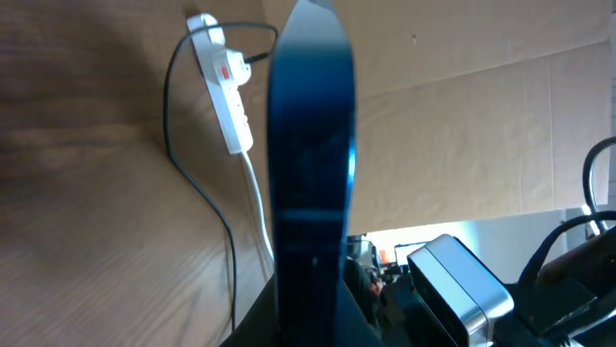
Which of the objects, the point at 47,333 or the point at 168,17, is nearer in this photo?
the point at 47,333

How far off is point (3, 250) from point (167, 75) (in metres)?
0.251

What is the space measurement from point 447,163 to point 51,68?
2.794ft

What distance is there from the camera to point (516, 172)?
83.3 centimetres

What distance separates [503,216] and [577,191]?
0.603 feet

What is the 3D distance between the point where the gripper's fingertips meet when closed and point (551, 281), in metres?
0.166

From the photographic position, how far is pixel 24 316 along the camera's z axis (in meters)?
0.194

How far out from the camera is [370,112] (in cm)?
86.3

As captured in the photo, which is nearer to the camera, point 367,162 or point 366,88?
point 366,88

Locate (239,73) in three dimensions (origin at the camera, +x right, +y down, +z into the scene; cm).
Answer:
(-10.3, -14.4, 44.9)

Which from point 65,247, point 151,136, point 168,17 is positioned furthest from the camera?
point 168,17

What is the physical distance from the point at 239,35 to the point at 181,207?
1.367 feet

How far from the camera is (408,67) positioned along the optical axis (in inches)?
31.78

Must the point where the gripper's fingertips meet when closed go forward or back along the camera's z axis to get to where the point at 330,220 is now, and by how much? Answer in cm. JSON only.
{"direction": "back", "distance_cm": 4.5}

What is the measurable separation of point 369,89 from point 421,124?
170 mm

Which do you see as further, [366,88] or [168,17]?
[366,88]

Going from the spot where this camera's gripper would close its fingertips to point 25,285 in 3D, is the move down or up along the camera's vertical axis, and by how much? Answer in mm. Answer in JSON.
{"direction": "down", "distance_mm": 38}

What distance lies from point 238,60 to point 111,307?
343 millimetres

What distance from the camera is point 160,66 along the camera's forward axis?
1.213 ft

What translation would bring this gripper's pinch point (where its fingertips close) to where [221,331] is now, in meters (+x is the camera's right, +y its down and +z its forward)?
(-0.111, 0.165, 0.297)

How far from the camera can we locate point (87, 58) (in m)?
0.272

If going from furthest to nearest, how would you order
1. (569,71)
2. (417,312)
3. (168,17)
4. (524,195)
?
(524,195) → (569,71) → (168,17) → (417,312)

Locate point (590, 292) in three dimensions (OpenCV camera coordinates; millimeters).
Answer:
(139, 59, 154)

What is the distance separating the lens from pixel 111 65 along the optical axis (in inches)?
11.70

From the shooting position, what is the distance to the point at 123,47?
317 millimetres

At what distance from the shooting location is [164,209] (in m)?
0.332

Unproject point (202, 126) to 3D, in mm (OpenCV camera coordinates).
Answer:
(-151, -65, 436)
